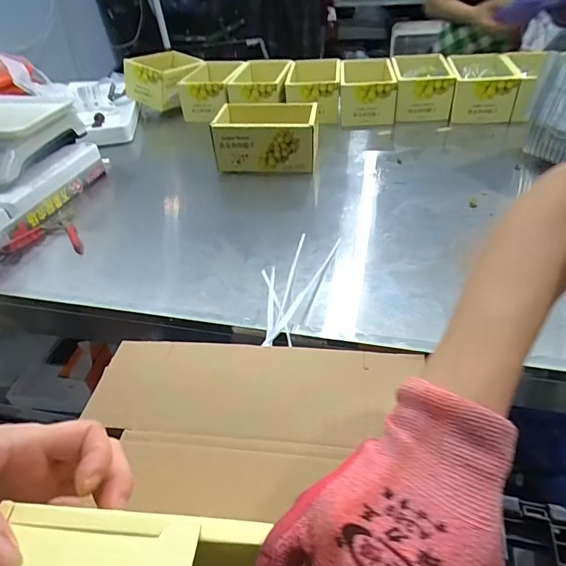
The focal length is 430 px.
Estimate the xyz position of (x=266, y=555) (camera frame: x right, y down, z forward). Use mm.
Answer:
(-7, 122, 191)

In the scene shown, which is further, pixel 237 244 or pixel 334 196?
pixel 334 196

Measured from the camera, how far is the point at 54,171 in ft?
3.03

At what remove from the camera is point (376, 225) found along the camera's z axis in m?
0.79

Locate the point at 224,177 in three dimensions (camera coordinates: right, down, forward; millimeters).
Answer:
(-139, -250, 1014)

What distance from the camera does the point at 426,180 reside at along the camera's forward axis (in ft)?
2.94

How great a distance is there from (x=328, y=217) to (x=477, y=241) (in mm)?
272

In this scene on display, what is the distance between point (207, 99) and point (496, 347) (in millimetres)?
1214

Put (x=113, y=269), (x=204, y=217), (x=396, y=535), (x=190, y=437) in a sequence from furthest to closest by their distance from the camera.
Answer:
1. (x=204, y=217)
2. (x=113, y=269)
3. (x=190, y=437)
4. (x=396, y=535)

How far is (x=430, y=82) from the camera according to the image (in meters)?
1.12

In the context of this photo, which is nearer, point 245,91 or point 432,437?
point 432,437

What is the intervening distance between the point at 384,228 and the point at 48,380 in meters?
1.14

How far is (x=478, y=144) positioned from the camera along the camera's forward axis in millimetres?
1101

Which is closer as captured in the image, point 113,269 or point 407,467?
point 407,467

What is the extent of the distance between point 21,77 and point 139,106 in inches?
15.22

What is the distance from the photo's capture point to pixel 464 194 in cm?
84.3

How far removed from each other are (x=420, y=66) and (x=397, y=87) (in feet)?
0.35

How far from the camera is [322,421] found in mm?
369

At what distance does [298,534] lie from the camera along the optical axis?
0.627 feet

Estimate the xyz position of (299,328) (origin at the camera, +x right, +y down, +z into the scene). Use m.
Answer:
(0.022, 0.063, 0.592)

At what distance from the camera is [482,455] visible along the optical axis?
0.19 m

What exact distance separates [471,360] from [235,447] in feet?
0.72

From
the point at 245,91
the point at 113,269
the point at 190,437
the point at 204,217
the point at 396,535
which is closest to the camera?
the point at 396,535
